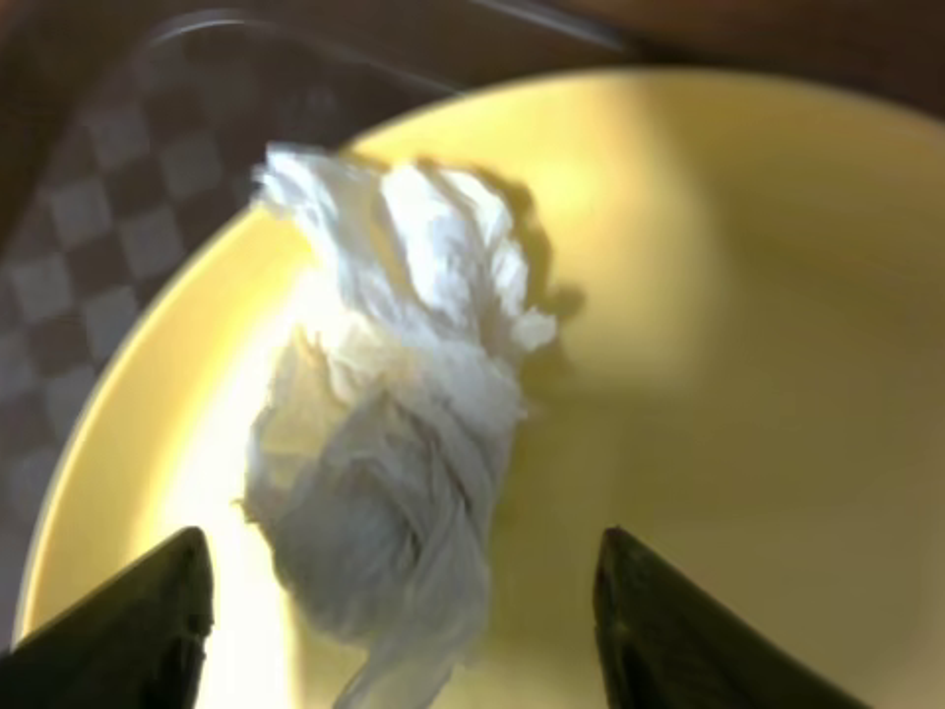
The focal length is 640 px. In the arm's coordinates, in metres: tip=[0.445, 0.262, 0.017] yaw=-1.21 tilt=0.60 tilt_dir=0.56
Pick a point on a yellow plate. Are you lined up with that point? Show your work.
Yellow plate: pixel (780, 245)
Going straight down, the gripper lands at: (394, 586)
Error right in the image ≈ 0.062 m
Error up in the image ≈ 0.053 m
Image right, in the arm's axes = (cos(yaw), sin(yaw)) = (cos(-1.21), sin(-1.21)) = (0.353, -0.936)
Image up, in the arm's axes = (-sin(yaw), cos(yaw)) = (0.936, 0.353)
Move = error right · image right + error up · image up = 0.062 · (0.353, -0.936) + 0.053 · (0.936, 0.353) = (0.071, -0.039) m
Goal = tip + move = (0.445, 0.262) + (0.071, -0.039) = (0.516, 0.223) m
Length of the move = √(0.071² + (-0.039)²) = 0.081 m
Lined up (within 0.02 m)? 0.081 ≥ 0.02, so no
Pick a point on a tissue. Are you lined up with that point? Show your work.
Tissue: pixel (386, 422)
Going straight down, the gripper lands at: (394, 586)
Error right in the image ≈ -0.001 m
Error up in the image ≈ 0.024 m
Image right, in the arm's axes = (cos(yaw), sin(yaw)) = (cos(-1.21), sin(-1.21)) = (0.353, -0.936)
Image up, in the arm's axes = (-sin(yaw), cos(yaw)) = (0.936, 0.353)
Move = error right · image right + error up · image up = -0.001 · (0.353, -0.936) + 0.024 · (0.936, 0.353) = (0.022, 0.009) m
Goal = tip + move = (0.445, 0.262) + (0.022, 0.009) = (0.467, 0.271) m
Length of the move = √(0.022² + 0.009²) = 0.024 m
Lined up (within 0.02 m)? 0.024 ≥ 0.02, so no
